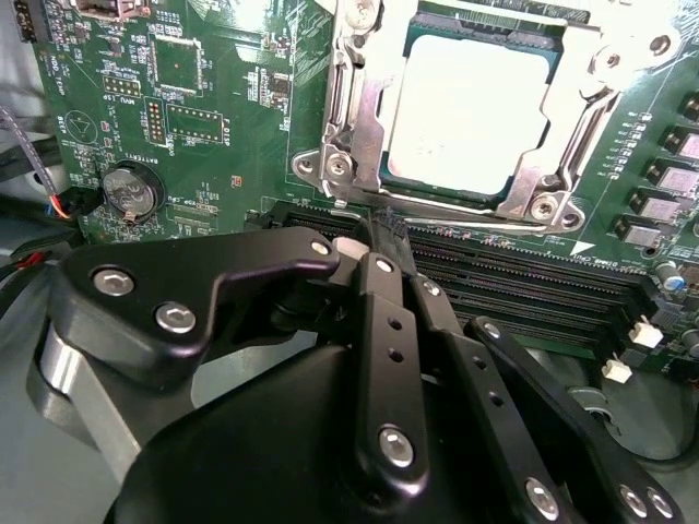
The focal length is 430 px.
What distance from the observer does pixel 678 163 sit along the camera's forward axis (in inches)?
5.13

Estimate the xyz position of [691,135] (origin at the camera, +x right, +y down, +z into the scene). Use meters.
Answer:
(0.098, -0.035, 0.122)

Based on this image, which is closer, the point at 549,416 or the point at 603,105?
the point at 549,416

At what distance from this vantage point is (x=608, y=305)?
164 millimetres

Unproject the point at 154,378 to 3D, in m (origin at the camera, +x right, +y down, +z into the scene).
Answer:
(-0.031, 0.019, 0.069)

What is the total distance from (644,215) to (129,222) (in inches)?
7.29

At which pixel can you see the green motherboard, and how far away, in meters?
(198, 131), 0.152 meters

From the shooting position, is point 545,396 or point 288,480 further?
point 545,396

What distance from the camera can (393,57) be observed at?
0.123m

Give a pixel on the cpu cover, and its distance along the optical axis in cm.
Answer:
(350, 109), 13.4 cm

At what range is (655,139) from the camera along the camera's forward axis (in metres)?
0.131

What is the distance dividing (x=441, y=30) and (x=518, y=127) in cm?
3.6

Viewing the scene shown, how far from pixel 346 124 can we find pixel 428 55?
0.104ft

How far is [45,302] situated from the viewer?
171 millimetres

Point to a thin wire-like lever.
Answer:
(470, 224)

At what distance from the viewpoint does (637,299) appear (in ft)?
0.510

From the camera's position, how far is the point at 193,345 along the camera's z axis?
0.070m

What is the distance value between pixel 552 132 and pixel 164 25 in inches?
4.86

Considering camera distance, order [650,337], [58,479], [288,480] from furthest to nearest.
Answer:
1. [650,337]
2. [58,479]
3. [288,480]

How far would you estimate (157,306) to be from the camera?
0.074m
